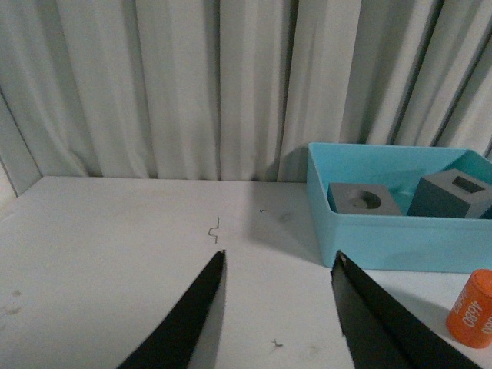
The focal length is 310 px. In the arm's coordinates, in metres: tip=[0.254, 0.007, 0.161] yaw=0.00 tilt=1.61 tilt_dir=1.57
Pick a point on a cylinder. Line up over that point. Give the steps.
Cylinder: at (473, 310)
Going straight down, the gripper lands: below the image
Error right in the image ≈ 0.248 m
Error up in the image ≈ 0.152 m
Image right, in the arm's axes = (cos(yaw), sin(yaw)) = (cos(0.00), sin(0.00)) = (1.000, 0.000)
Image up, in the arm's axes = (-sin(yaw), cos(yaw)) = (0.000, 1.000)
Move = error right × image right + error up × image up = 0.248 × (1.000, 0.000) + 0.152 × (0.000, 1.000) = (0.248, 0.152) m
New position = tip + move = (0.254, 0.007) + (0.248, 0.152) = (0.502, 0.159) m
Length of the move = √(0.248² + 0.152²) = 0.291 m
Lined up to begin with (within 0.02 m)? 0.291 ≥ 0.02, so no
